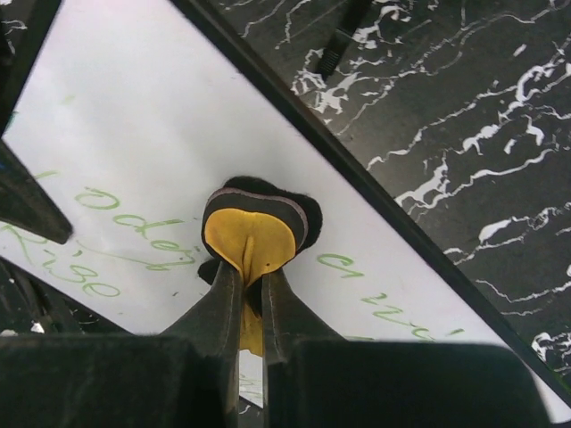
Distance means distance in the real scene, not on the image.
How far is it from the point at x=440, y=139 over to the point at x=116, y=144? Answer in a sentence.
The direct distance between the point at x=440, y=139 and the point at x=116, y=144 works out to 247 mm.
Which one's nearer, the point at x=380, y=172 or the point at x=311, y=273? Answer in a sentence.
Of the point at x=380, y=172 and the point at x=311, y=273, nearest the camera position is the point at x=311, y=273.
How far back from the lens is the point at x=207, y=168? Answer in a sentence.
The point at x=207, y=168 appears at a camera distance of 133 mm.
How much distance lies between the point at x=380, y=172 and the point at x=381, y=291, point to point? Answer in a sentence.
The point at x=380, y=172 and the point at x=381, y=291 are 159 mm apart.
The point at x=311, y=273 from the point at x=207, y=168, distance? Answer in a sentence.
The straight-line distance between the point at x=311, y=273 and the point at x=207, y=168 is 64 mm.
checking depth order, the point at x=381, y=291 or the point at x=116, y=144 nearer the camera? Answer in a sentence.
Between the point at x=381, y=291 and the point at x=116, y=144, the one that comes first in depth is the point at x=116, y=144.
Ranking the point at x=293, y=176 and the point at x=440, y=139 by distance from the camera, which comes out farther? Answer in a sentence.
Checking the point at x=293, y=176 against the point at x=440, y=139, the farther from the camera turns out to be the point at x=440, y=139.
